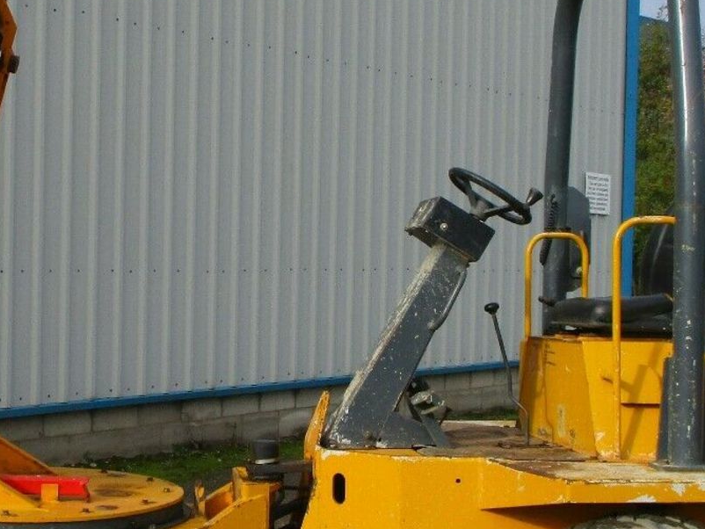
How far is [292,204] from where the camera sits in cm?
1037

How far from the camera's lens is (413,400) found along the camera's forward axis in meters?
4.78

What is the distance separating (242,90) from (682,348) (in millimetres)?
6423

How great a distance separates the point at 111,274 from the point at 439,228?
195 inches

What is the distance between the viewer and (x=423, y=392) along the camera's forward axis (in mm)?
4797

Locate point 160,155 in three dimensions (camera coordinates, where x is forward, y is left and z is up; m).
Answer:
(9.26, 1.43, 0.81)

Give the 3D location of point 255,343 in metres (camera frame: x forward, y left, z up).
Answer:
(10.04, 0.79, -0.63)

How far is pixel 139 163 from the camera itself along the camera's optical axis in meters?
9.12

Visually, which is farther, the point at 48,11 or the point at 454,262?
the point at 48,11

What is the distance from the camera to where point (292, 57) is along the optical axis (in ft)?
33.9

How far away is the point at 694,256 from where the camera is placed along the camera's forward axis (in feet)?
13.1

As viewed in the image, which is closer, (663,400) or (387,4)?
(663,400)

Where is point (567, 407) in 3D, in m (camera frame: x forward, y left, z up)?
(4.70, -0.79, -0.53)

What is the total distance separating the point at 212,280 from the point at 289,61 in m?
1.99

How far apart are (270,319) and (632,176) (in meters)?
5.49

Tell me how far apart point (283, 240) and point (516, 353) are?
457cm

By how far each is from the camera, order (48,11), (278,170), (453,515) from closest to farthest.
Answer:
(453,515), (48,11), (278,170)

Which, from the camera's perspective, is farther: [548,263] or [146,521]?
[548,263]

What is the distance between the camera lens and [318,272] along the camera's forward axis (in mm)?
10592

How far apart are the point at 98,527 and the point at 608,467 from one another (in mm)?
1678

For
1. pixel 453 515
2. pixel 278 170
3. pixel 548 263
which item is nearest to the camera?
pixel 453 515

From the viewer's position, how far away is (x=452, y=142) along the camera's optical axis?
11957mm

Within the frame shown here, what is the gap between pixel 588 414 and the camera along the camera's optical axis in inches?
177
